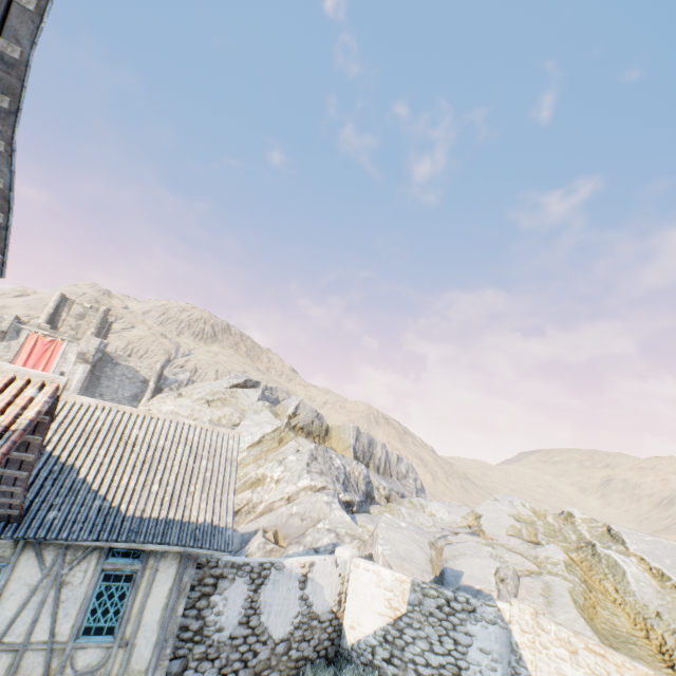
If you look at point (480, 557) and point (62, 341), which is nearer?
point (480, 557)

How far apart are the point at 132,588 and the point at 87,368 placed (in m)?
35.5

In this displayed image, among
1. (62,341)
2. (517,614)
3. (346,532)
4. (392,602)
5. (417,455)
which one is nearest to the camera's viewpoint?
(517,614)

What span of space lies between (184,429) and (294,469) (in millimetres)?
13984

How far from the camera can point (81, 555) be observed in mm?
7547

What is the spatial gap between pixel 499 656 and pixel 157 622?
31.1ft

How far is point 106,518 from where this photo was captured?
25.7ft

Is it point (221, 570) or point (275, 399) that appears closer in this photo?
point (221, 570)

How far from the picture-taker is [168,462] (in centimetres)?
970

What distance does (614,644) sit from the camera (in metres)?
10.3

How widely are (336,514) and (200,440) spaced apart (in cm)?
1038

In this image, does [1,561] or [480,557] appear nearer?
[1,561]

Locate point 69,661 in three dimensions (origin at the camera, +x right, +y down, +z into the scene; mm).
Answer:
(-5601, 6746, 7043)

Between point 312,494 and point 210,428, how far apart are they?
36.5ft

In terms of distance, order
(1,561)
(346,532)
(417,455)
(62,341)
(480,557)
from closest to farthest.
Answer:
(1,561) → (480,557) → (346,532) → (62,341) → (417,455)

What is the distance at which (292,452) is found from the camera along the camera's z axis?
2622cm

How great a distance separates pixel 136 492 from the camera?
865cm

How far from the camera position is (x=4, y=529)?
6.82 meters

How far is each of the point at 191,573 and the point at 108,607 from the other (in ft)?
5.71

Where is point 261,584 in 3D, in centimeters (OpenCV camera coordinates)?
(-225, 725, 994)

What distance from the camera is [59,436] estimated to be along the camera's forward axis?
874 centimetres

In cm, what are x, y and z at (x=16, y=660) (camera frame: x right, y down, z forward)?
(-635, 637, 668)

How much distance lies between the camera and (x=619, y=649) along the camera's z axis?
10141mm
